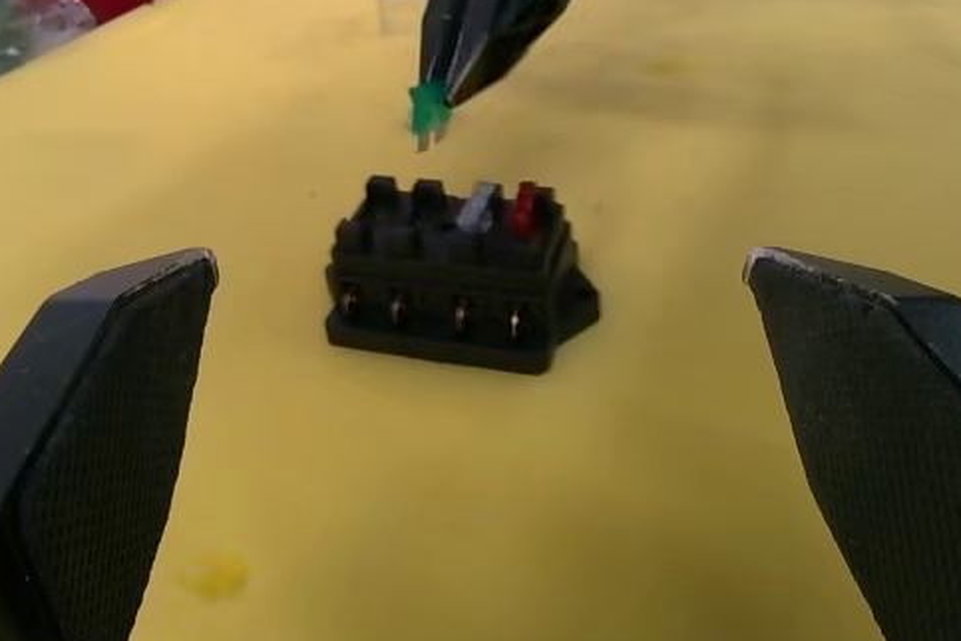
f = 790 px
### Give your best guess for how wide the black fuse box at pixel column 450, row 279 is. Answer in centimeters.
Approximately 4.4 centimeters.

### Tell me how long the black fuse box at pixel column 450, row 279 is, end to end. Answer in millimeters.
74 millimeters or so.

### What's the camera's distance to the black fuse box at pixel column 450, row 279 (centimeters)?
It's roughly 21.1 centimeters from the lens.

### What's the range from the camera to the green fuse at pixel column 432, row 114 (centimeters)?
That's 20.7 centimeters.

